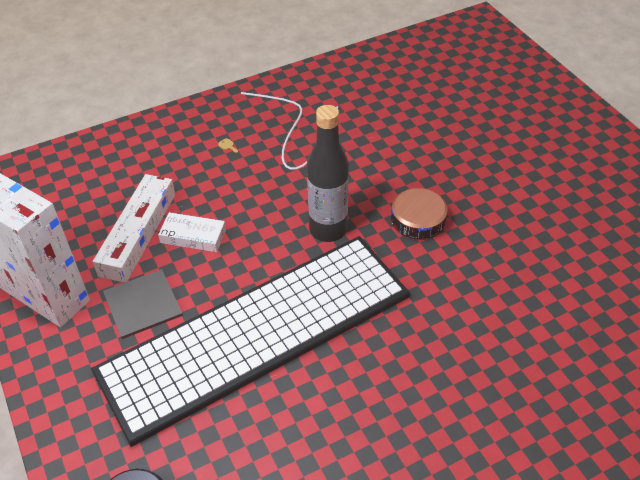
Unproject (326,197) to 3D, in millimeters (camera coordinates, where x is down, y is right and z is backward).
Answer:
(-61, 9, -1131)

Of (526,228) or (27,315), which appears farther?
(526,228)

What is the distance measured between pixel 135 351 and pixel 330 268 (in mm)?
300

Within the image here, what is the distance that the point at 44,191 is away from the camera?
1284 mm

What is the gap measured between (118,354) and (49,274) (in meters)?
0.140

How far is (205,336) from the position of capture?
1.072 meters

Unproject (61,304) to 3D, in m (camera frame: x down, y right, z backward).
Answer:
(0.089, -0.358, -1.084)

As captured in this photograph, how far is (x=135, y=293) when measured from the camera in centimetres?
113.6

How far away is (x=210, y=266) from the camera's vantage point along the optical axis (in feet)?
3.856

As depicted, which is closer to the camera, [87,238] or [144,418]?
[144,418]

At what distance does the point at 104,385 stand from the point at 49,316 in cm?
14.8

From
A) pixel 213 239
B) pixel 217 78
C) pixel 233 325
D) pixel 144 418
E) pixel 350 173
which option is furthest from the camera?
pixel 217 78

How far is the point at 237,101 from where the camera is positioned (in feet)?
4.695

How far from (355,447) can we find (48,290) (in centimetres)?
45.5

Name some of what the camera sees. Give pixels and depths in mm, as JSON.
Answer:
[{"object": "tile", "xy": [142, 303], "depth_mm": 1124}]

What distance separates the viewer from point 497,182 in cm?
128.5

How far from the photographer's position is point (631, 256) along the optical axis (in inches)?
46.37

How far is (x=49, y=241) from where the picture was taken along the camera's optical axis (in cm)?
100.8
